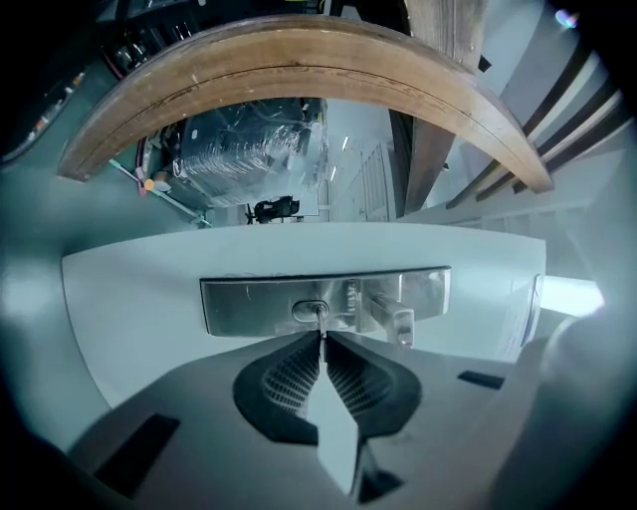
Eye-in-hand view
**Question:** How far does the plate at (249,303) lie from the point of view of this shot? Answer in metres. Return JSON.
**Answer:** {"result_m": 0.155}

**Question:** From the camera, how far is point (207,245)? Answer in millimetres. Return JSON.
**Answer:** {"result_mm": 154}

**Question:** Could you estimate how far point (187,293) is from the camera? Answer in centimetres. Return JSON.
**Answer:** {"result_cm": 15.2}

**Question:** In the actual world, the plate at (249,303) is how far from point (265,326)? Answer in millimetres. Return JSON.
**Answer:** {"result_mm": 32}

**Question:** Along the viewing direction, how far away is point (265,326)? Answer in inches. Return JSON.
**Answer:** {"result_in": 6.2}

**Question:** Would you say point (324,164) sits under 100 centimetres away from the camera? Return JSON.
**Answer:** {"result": true}

